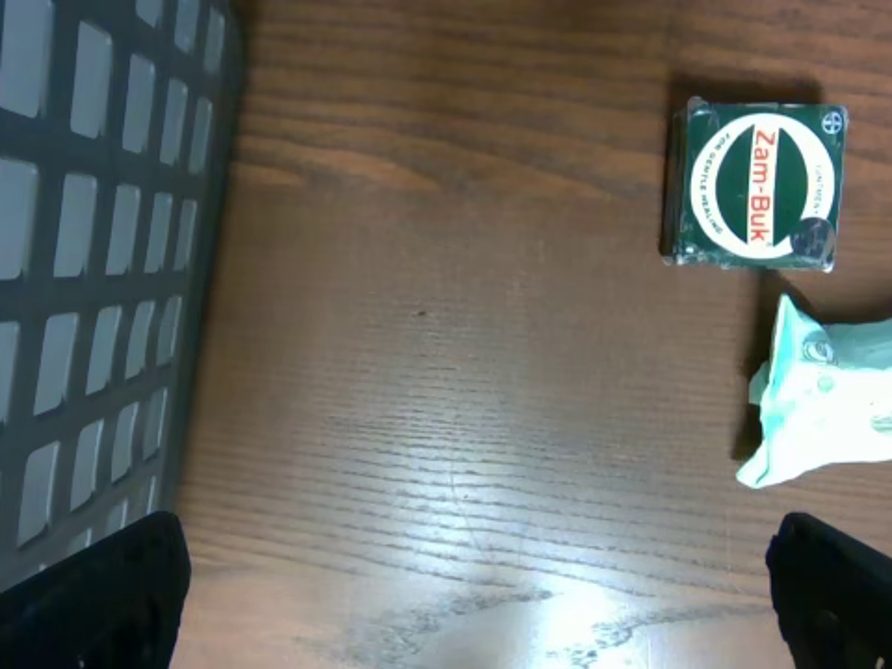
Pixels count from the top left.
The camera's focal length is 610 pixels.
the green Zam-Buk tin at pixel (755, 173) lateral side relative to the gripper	right
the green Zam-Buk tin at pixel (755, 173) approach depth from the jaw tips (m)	0.166
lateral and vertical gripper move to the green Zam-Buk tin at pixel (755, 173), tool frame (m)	right by 0.110, then up by 0.026
